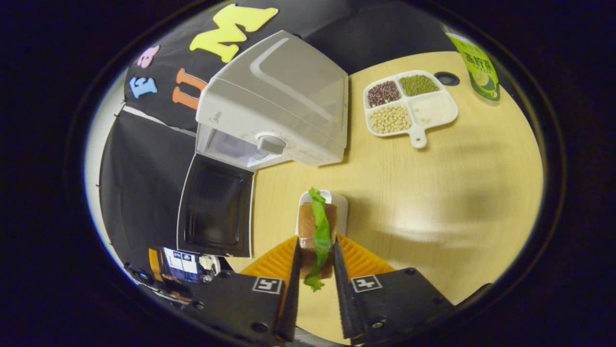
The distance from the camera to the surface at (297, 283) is 7.8 cm.
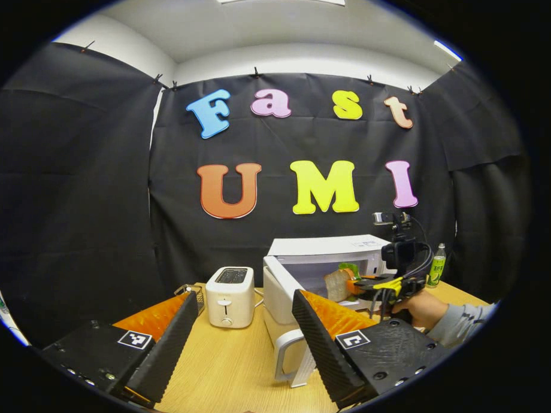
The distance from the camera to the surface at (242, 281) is 46.4 cm.
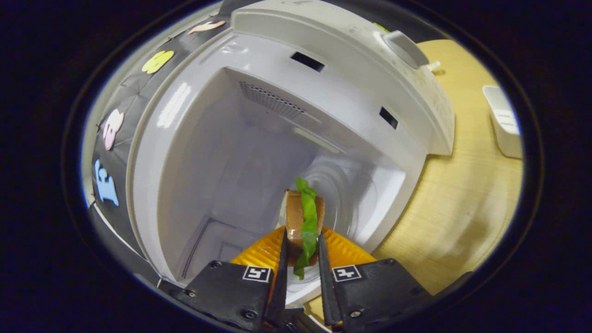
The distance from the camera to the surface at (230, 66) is 6.2 cm.
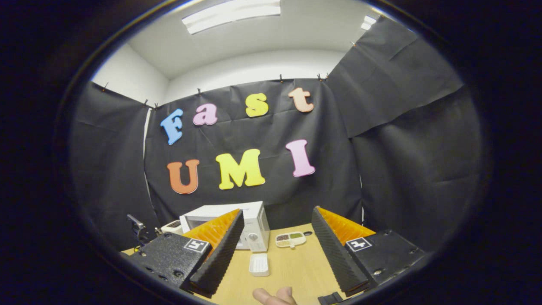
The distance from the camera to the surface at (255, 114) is 108.3 cm.
